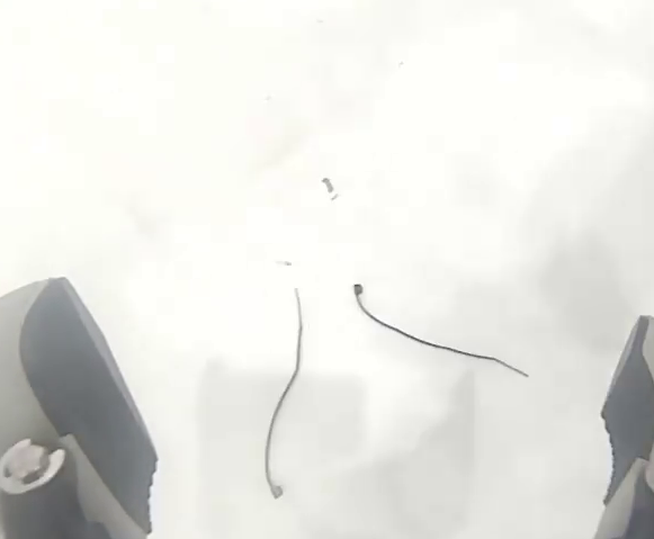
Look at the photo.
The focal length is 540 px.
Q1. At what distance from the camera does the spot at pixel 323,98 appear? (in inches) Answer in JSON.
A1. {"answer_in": 11.2}

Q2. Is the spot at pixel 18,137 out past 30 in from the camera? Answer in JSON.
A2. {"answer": false}

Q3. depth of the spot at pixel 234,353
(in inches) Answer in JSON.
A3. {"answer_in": 10.2}

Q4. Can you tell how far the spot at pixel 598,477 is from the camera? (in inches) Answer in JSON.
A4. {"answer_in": 9.7}

